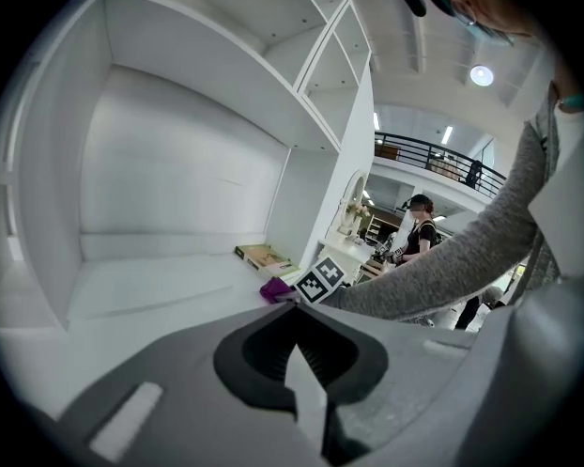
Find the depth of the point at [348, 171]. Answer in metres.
1.224
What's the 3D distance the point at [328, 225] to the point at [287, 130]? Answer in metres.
1.023
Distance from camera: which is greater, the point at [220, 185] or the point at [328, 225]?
point at [328, 225]
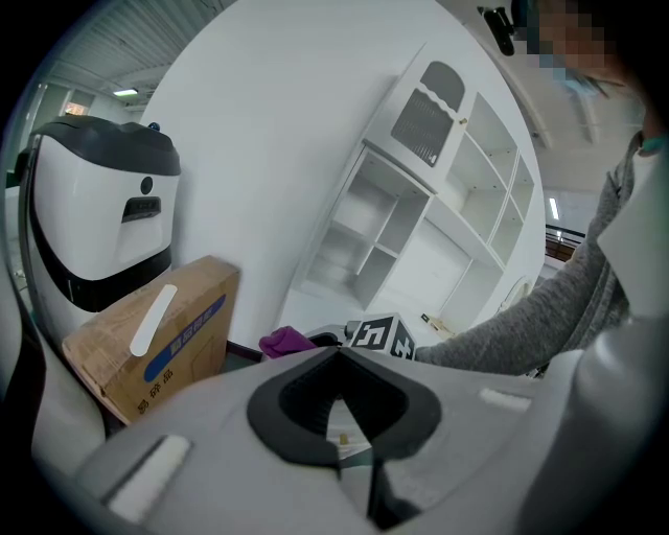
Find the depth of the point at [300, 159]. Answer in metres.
0.580
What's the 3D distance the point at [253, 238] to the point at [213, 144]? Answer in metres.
0.499
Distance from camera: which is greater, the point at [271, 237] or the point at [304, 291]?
point at [271, 237]
